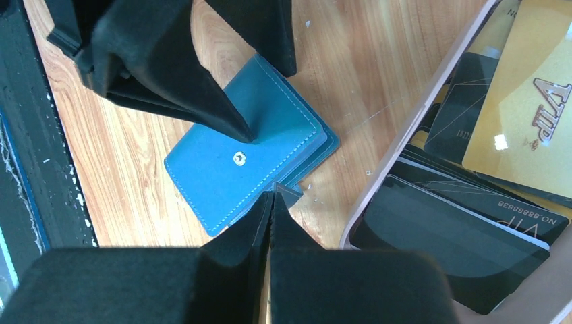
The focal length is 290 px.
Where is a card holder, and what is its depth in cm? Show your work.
Position in the image: (216, 175)
Edges: (197, 217), (301, 97)
Size in pixels = sqrt((301 - 197)^2 + (217 - 97)^2) = 159 px
True size: about 10.5 cm
Depth = focal length * true size / size in pixels = 290 * 10.5 / 159 = 19.2 cm
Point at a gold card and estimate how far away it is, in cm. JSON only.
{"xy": [533, 109], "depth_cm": 13.7}
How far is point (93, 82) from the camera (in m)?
0.123
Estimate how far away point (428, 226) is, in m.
0.160
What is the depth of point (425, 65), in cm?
17.0
